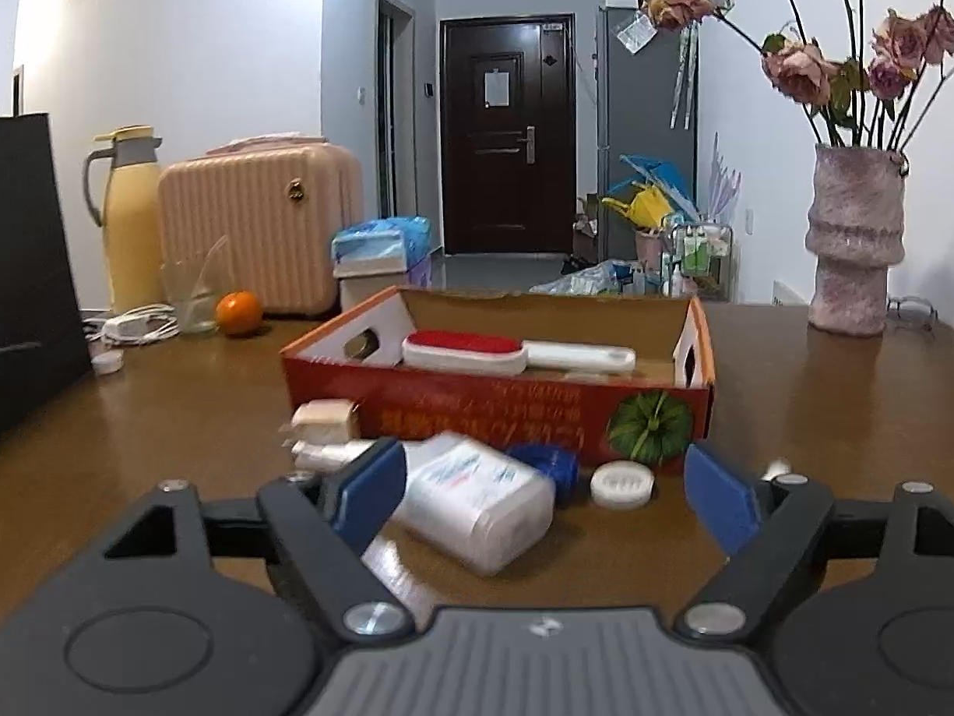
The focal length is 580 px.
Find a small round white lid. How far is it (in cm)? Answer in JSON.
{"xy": [617, 486], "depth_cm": 36.1}
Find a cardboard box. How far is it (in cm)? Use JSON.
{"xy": [652, 412], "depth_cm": 37.5}
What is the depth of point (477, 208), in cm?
503.3
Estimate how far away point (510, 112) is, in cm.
478.7
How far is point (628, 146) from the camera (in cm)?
311.3
